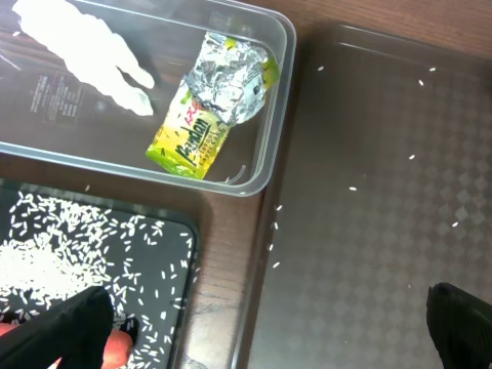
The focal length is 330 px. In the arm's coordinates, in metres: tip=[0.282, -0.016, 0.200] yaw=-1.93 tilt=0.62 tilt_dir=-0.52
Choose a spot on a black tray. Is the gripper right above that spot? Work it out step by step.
Black tray: at (403, 205)
Spot straight below the gripper: (241, 258)
Gap right in the image ≈ 0.153 m
Gap up in the image ≈ 0.051 m
Image right, in the arm's axes = (cos(yaw), sin(yaw)) = (cos(-1.93), sin(-1.93)) = (-0.352, -0.936)
Image up, in the arm's axes = (-sin(yaw), cos(yaw)) = (0.936, -0.352)
Move = gap right · image right + gap up · image up = 0.153 · (-0.352, -0.936) + 0.051 · (0.936, -0.352) = (-0.006, -0.161) m
Goal = tip + move = (0.282, -0.016) + (-0.006, -0.161) = (0.276, -0.177) m
Length of the move = √((-0.006)² + (-0.161)²) = 0.161 m
Lined up (within 0.02 m)? 0.161 ≥ 0.02, so no
